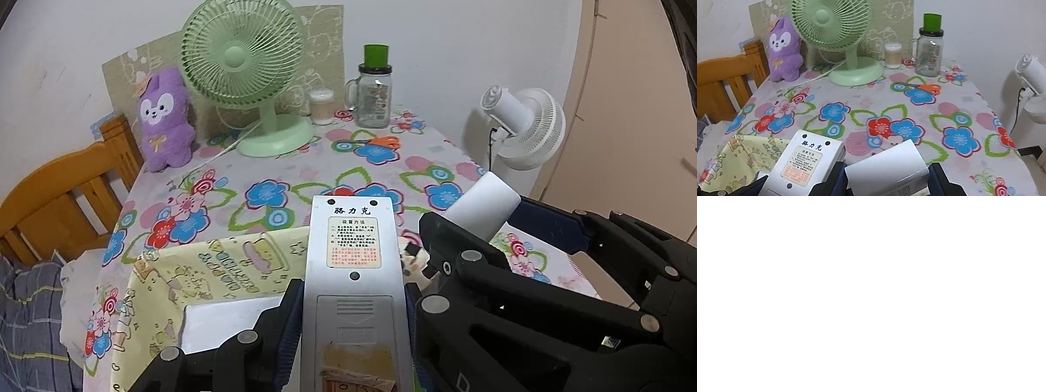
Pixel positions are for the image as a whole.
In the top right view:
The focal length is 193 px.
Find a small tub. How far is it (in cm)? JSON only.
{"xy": [893, 56], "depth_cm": 58.9}
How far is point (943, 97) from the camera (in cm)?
48.1
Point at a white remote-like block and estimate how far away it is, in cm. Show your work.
Position in the image: (889, 173)
Edges: (852, 192), (924, 162)
Size in pixels = √((924 - 852)² + (192 - 162)²) = 78 px
Physical size ≈ 4.5 cm
Depth = focal length × physical size / size in pixels = 193 × 4.5 / 78 = 11.1 cm
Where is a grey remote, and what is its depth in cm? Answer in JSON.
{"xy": [802, 163], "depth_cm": 13.0}
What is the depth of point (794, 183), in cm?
11.9
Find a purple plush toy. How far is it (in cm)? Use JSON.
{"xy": [783, 51], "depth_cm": 52.1}
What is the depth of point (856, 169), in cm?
11.0
